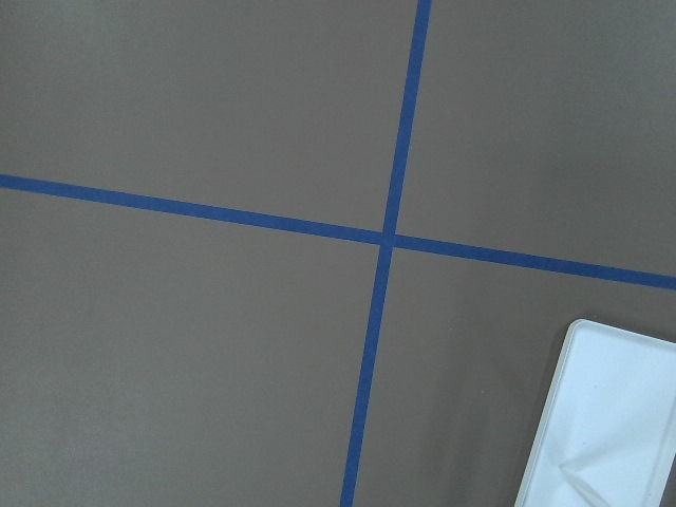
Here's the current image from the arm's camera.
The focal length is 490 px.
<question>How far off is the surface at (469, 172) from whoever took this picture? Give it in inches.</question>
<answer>Around 14.6 in</answer>
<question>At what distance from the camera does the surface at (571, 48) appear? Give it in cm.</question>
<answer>Around 36.6 cm</answer>
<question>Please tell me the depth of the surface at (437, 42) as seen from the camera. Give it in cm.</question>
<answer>Around 36.5 cm</answer>
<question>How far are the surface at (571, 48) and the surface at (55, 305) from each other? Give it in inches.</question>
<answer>Around 17.2 in</answer>
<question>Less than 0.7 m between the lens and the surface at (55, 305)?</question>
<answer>Yes</answer>
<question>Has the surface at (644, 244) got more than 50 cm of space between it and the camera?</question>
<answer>No</answer>
